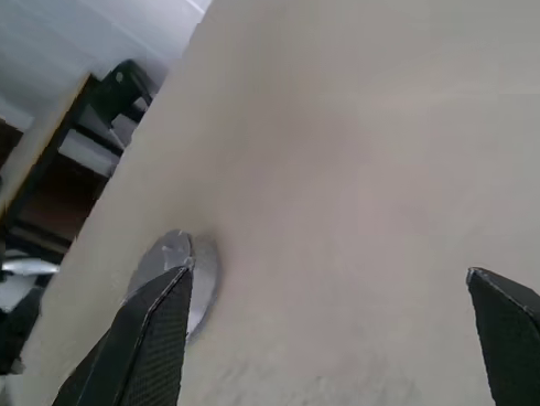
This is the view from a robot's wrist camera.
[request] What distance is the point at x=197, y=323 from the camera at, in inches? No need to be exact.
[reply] 12 inches
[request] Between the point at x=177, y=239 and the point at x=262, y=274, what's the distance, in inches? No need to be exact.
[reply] 4 inches
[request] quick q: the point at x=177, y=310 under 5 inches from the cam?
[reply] yes
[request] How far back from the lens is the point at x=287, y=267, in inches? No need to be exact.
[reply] 11 inches
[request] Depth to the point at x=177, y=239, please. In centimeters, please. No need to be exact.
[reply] 35 centimeters
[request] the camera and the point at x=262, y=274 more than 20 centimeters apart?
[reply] yes
